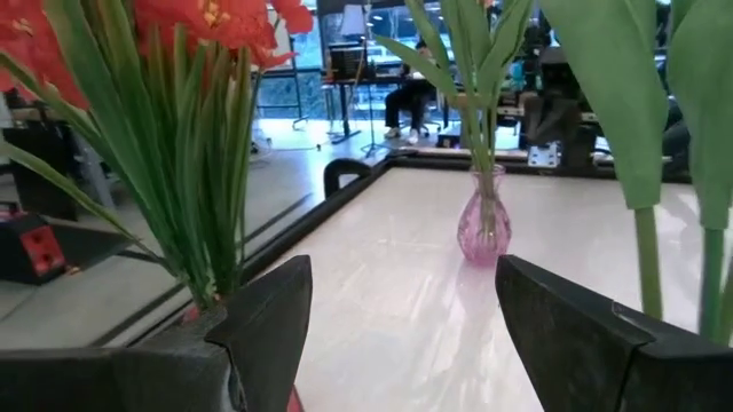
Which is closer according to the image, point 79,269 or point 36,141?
point 79,269

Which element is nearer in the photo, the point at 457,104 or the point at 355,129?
the point at 457,104

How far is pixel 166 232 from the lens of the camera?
0.166 m

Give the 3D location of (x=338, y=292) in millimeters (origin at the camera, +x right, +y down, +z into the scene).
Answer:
(-34, 88, 392)

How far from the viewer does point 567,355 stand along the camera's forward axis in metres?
0.074

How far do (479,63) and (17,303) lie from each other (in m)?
2.563

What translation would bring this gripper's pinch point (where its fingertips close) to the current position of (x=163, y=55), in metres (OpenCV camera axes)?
(-0.085, -0.075, 0.024)

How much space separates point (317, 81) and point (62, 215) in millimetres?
3262

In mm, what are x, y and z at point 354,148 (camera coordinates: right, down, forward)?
(-179, -690, 4182)

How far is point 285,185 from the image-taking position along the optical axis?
3302 millimetres

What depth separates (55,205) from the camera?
293.8cm

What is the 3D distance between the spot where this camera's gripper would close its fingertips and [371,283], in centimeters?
30.2

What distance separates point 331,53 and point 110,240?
2919 mm

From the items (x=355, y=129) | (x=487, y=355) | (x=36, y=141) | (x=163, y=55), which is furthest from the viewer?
(x=355, y=129)

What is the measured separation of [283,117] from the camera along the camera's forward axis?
538.8cm

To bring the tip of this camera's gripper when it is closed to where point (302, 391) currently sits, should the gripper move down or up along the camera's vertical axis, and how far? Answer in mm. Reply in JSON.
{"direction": "down", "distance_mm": 116}

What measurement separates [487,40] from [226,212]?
0.849 feet

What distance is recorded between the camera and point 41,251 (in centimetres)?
204.9

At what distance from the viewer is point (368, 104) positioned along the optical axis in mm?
4597

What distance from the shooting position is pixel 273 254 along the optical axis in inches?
18.15

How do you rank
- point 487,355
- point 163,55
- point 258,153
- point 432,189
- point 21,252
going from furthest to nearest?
1. point 258,153
2. point 21,252
3. point 432,189
4. point 487,355
5. point 163,55

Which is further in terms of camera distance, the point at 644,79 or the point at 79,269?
the point at 79,269

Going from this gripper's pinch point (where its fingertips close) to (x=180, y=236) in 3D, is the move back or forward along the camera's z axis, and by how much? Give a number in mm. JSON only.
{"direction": "forward", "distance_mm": 60}

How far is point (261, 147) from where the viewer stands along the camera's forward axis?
4.586m

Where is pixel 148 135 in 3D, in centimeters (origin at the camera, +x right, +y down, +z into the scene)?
(-8.3, -2.7, 13.7)

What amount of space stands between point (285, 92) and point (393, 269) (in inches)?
206.75

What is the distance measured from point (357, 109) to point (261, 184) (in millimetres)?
1849
